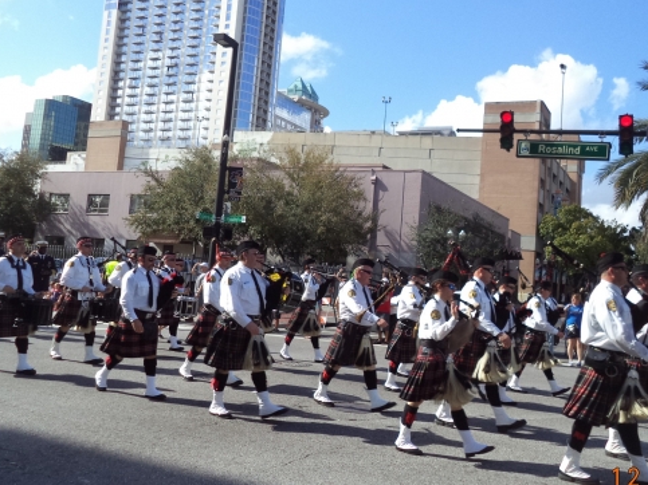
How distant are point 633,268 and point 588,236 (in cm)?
4743

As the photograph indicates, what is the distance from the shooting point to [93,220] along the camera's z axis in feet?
141

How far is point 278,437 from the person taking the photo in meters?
7.16

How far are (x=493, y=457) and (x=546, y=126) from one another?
55.6 metres

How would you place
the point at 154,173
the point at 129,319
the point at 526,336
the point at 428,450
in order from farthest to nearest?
the point at 154,173 → the point at 526,336 → the point at 129,319 → the point at 428,450

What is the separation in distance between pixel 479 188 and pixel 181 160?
28939mm

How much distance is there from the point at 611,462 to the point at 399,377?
214 inches

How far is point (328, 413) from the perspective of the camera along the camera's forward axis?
8.48m

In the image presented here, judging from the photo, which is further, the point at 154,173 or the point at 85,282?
the point at 154,173

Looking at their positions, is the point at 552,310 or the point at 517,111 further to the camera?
the point at 517,111

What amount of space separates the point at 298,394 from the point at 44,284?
7.61 m

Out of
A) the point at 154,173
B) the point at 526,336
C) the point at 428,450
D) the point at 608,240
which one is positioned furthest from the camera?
the point at 608,240

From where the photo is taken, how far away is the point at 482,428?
8.15 m

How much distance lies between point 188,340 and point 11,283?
268 centimetres

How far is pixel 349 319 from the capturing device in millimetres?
8923

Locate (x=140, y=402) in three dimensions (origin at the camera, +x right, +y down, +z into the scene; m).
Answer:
(-2.29, 2.00, 8.52)

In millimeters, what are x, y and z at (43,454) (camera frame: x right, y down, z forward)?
(-2476, 1880, 6105)

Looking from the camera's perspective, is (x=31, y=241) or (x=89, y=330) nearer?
(x=89, y=330)

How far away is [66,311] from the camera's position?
11011 mm

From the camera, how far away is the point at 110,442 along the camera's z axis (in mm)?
6606

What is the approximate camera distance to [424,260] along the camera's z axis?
1238 inches

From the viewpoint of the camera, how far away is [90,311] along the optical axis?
10963mm

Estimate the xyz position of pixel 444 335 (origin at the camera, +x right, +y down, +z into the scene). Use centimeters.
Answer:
(119, 92, 650)
